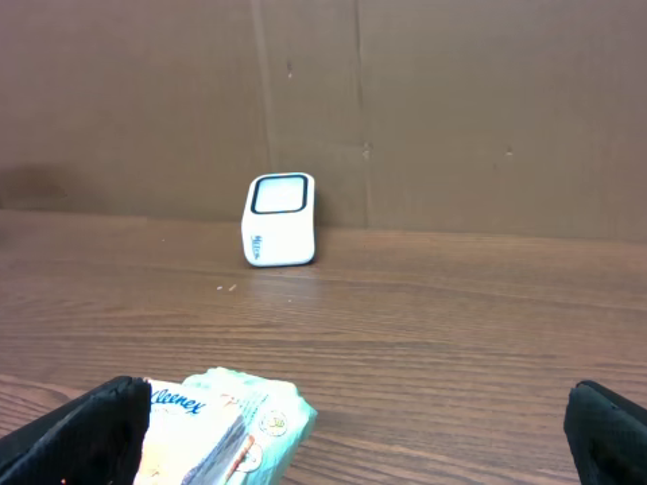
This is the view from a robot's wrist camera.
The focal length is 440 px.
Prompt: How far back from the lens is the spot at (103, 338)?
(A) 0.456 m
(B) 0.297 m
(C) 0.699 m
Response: (A)

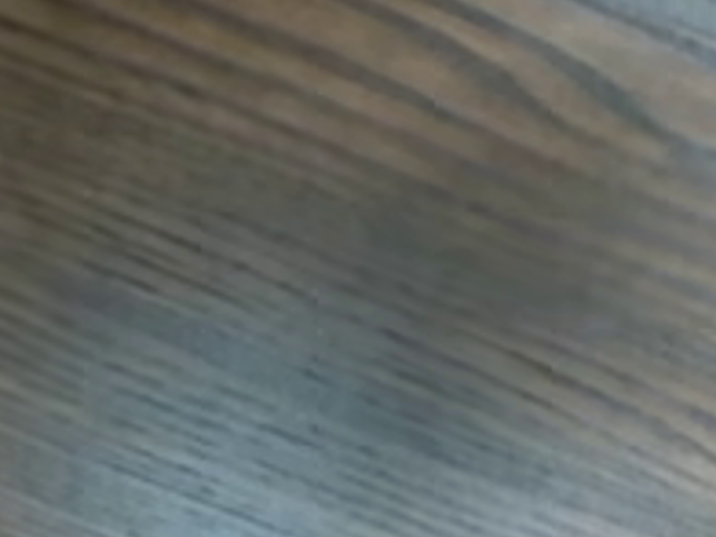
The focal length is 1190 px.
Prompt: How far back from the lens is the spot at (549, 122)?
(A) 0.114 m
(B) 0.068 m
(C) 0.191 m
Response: (C)

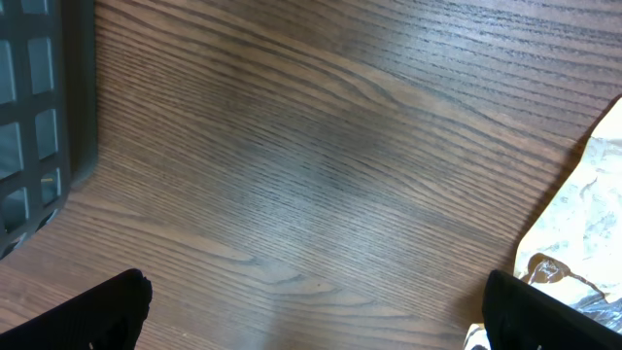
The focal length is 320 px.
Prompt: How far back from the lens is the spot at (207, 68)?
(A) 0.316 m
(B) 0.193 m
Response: (B)

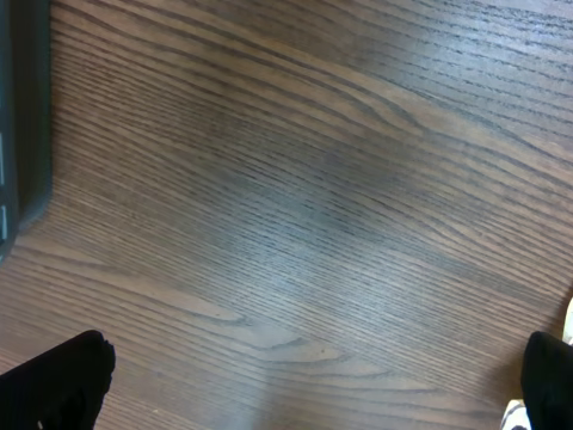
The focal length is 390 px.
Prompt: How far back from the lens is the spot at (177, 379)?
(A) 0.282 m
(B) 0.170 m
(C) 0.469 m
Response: (A)

